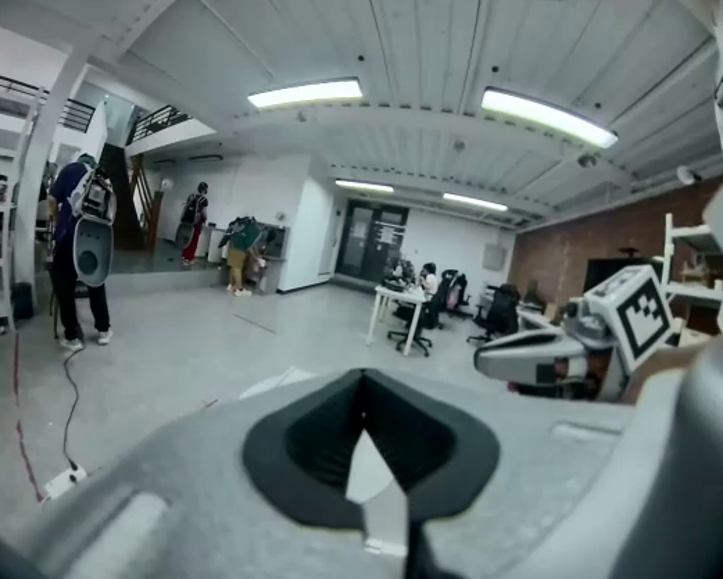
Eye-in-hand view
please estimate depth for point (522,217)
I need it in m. 4.28 m.
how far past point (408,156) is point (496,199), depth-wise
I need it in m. 0.58 m.
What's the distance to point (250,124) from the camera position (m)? 2.40 m.
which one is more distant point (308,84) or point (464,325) Point (464,325).
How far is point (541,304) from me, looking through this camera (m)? 3.60 m.
